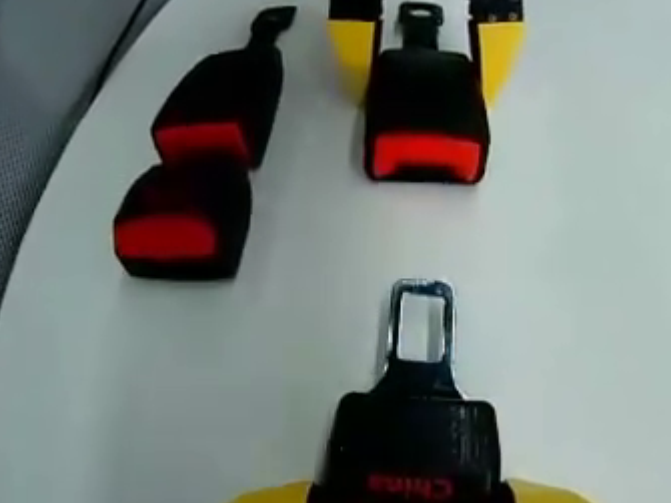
Guess how far the spot at (665, 355) is from the lens. In centimeters, please. Round it. 13 cm
What's the depth to the spot at (453, 161)? In centimeters, please. Round it. 17 cm
Which is at less depth: the spot at (579, 137) or the spot at (407, 39)? The spot at (579, 137)
depth from camera for the spot at (113, 11)
In centimeters, please. Round it. 27 cm
Straight-line distance, the spot at (509, 311) to the spot at (407, 39)? In centimeters, please. Round it. 17 cm
Distance of the spot at (509, 311) from the lens? In centimeters, please. Round it. 15 cm
Check whether the distance from the camera to the spot at (133, 231) exceeds 40 cm. Yes or no? No
